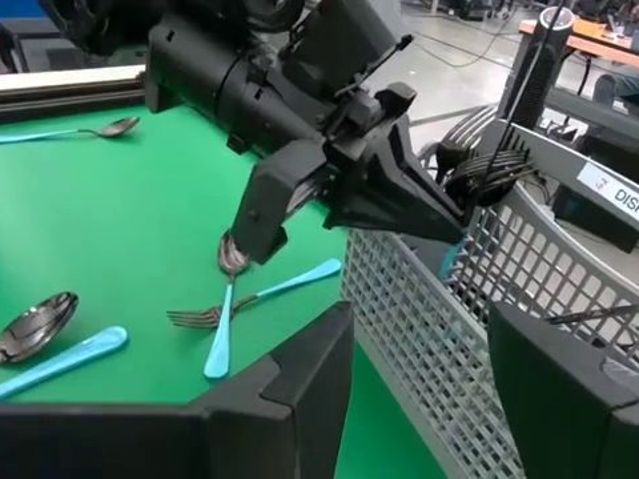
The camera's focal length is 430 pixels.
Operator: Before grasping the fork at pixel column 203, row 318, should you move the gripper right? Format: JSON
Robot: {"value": false}
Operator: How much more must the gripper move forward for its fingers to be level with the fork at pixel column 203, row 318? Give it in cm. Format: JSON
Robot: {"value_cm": 22.4}
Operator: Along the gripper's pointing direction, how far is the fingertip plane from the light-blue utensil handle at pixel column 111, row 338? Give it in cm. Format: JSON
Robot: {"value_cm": 19.2}
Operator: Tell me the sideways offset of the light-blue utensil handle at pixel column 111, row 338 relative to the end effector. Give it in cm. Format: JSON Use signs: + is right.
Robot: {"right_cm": -22.3}
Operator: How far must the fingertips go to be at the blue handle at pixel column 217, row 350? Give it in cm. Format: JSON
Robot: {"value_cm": 28.5}
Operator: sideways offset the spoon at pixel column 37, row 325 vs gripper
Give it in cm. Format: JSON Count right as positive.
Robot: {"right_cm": -26.3}
